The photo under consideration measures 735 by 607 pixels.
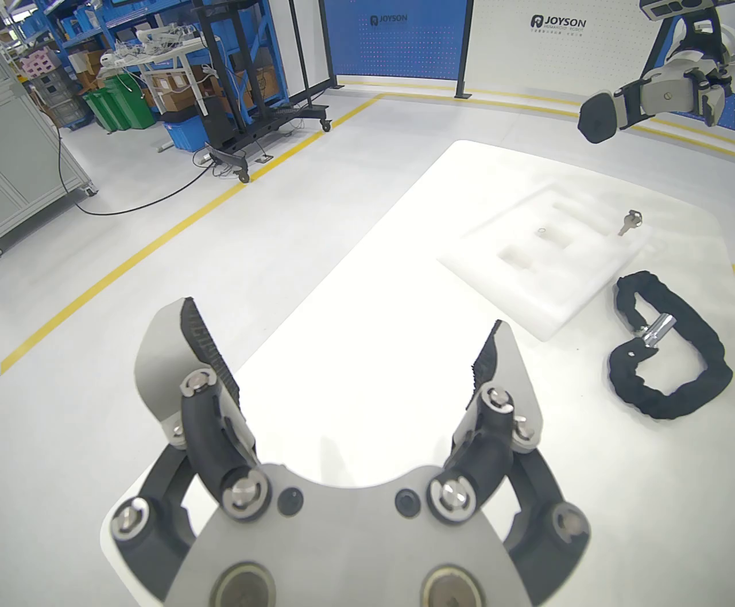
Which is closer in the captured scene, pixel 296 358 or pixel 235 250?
pixel 296 358

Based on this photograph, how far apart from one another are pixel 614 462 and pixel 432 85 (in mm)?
3507

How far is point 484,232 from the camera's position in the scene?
0.443 metres

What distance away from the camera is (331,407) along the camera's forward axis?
1.039 feet

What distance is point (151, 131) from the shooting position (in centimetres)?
298.3

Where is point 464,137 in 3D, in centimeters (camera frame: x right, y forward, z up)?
(88.0, 207.6, 131.9)

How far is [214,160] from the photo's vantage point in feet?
6.971

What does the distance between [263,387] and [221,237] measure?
1.454 meters

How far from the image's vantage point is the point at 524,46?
2.131m

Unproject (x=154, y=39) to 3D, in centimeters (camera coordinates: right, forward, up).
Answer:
(-142.5, 178.5, 194.5)

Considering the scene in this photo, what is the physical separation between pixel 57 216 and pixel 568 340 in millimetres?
3125

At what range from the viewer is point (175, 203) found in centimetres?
185.3

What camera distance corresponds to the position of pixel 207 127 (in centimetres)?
183.6

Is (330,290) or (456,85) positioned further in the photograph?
(456,85)

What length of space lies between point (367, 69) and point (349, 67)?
0.777 ft

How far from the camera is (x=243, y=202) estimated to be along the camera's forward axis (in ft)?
5.782

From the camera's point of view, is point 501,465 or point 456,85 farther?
point 456,85

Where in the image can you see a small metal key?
[628,222]
